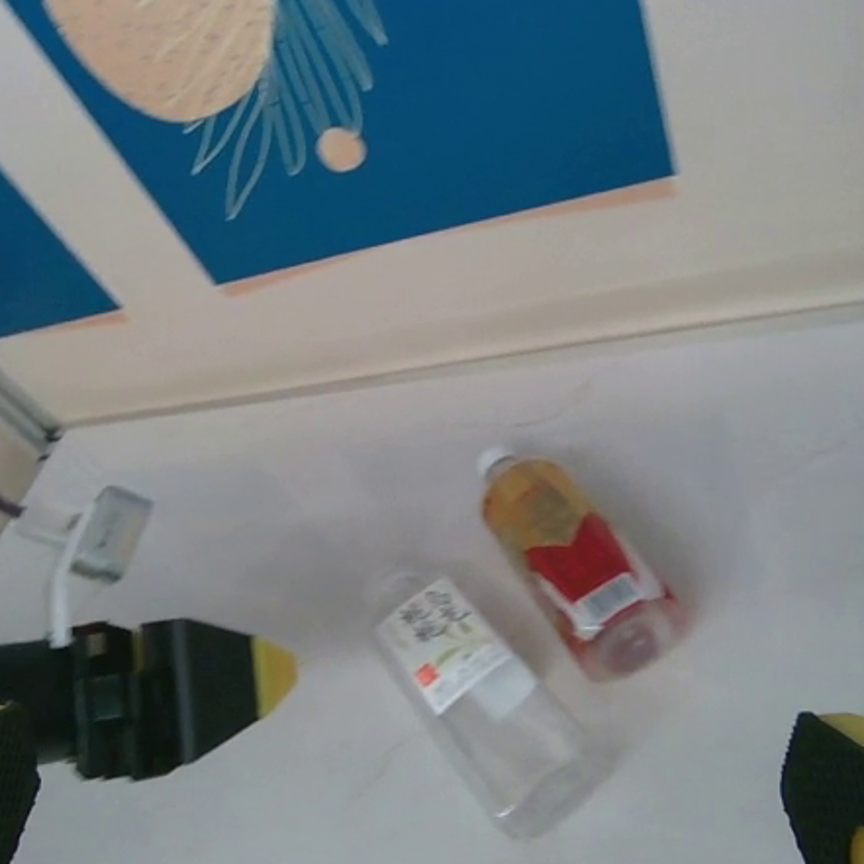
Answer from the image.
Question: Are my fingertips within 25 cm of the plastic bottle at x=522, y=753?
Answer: no

